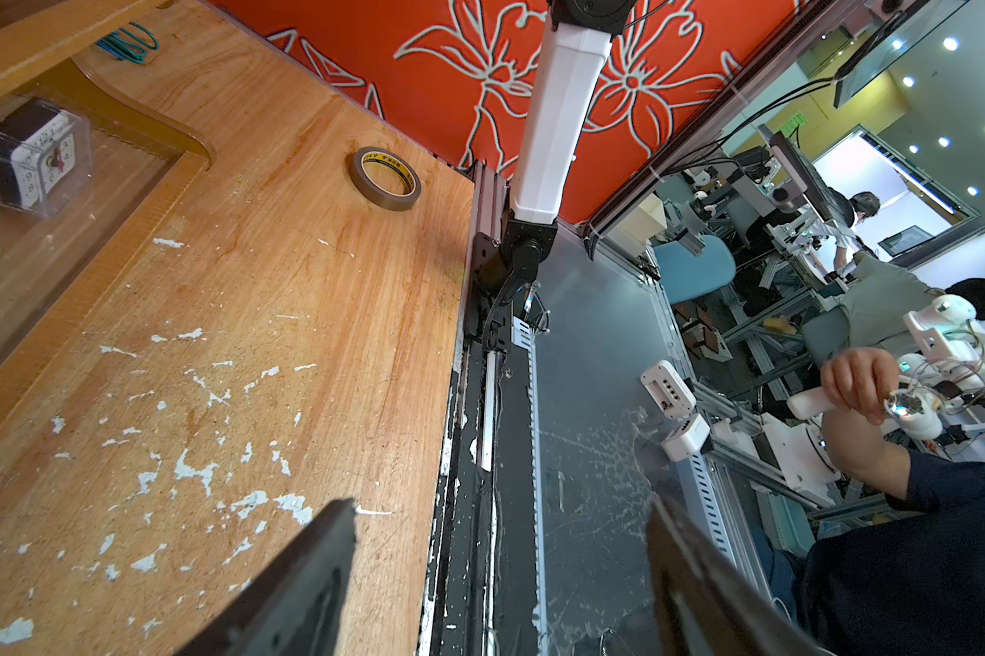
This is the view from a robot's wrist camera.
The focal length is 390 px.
Prompt: Give me the fingertip distance to the dark cube near (31, 157).
Response: roughly 36.9 centimetres

